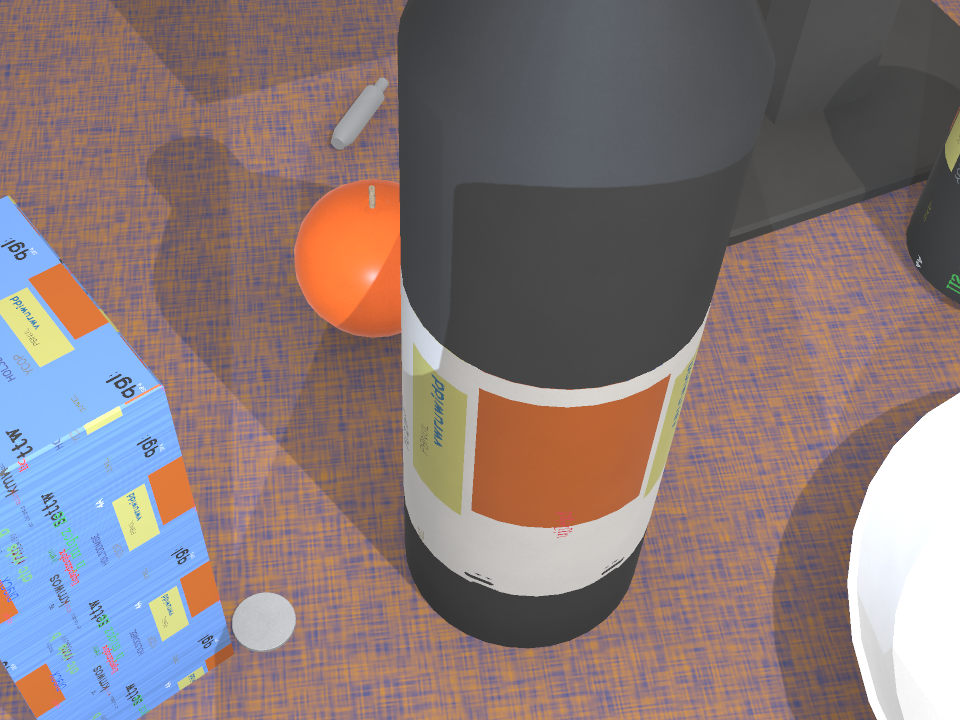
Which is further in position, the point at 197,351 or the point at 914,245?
the point at 914,245

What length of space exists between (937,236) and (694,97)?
1.039ft

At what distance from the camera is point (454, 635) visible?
0.45 meters

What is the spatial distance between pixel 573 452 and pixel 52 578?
5.76 inches

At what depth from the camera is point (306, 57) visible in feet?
2.12

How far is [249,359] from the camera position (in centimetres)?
52.5

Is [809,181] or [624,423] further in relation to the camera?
[809,181]

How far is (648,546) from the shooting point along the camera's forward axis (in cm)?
47.8

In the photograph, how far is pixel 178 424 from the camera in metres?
0.50

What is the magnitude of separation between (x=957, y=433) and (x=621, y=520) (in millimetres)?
157

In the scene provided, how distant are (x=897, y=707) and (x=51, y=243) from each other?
0.40 metres

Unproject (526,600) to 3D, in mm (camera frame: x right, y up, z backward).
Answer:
(16, -80, -421)

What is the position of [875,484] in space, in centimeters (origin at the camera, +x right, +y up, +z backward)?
(14.0, -4.4, -44.5)

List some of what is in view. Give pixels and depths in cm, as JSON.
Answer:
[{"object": "plug", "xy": [359, 114], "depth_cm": 60.6}]

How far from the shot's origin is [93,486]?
32.7 cm

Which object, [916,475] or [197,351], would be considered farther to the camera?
[197,351]

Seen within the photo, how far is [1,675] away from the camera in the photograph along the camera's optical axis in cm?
43.6

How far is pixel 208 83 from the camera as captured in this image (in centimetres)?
63.1
